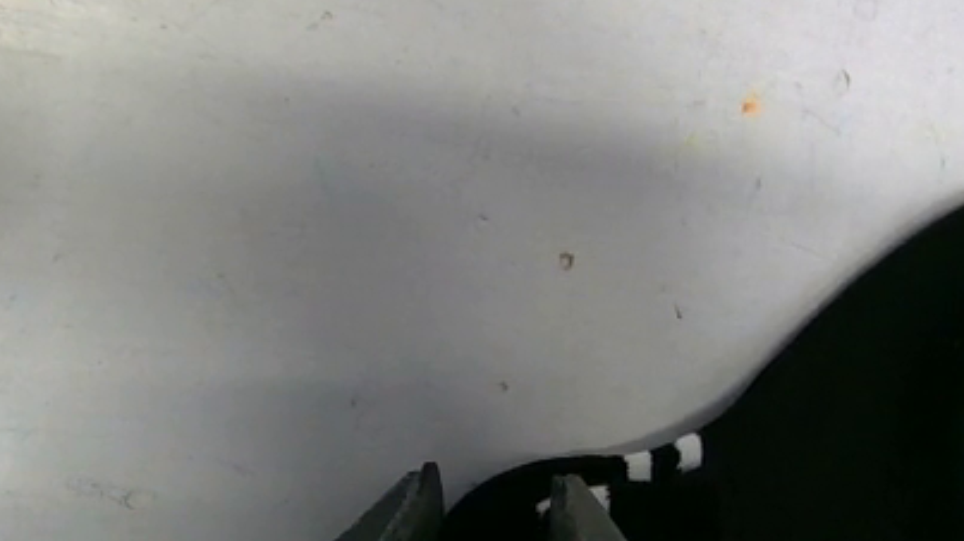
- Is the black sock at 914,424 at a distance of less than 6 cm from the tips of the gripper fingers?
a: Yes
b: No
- b
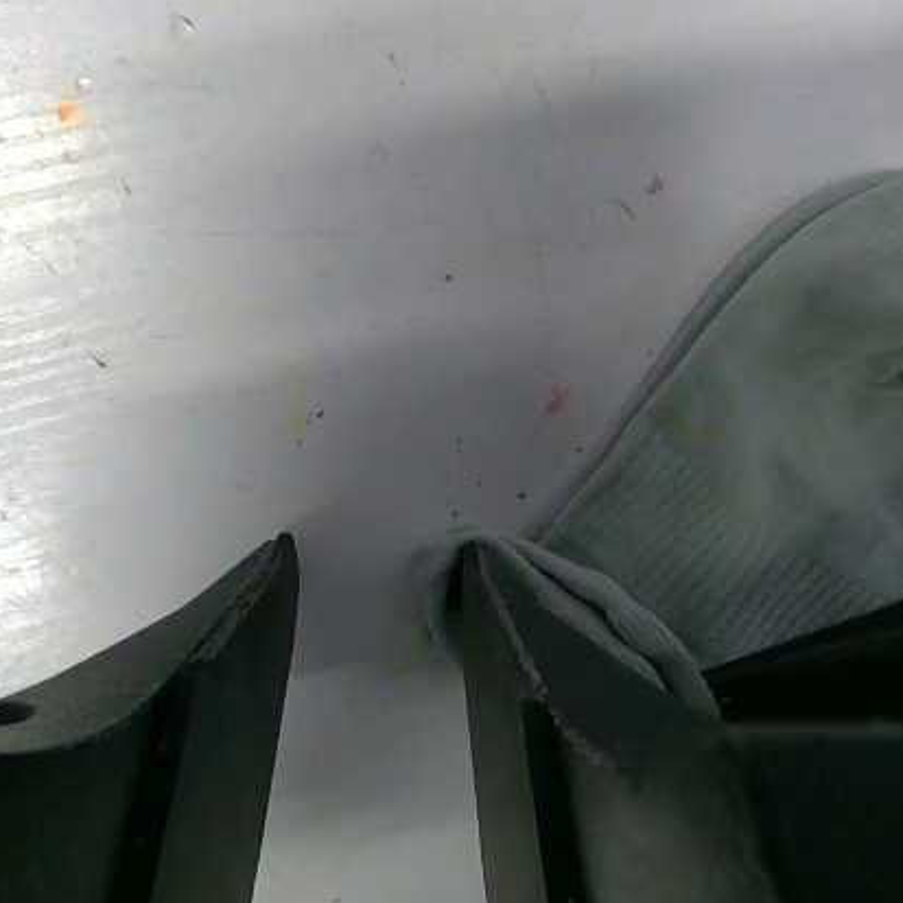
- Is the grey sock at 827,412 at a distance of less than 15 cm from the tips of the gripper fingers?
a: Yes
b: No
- a
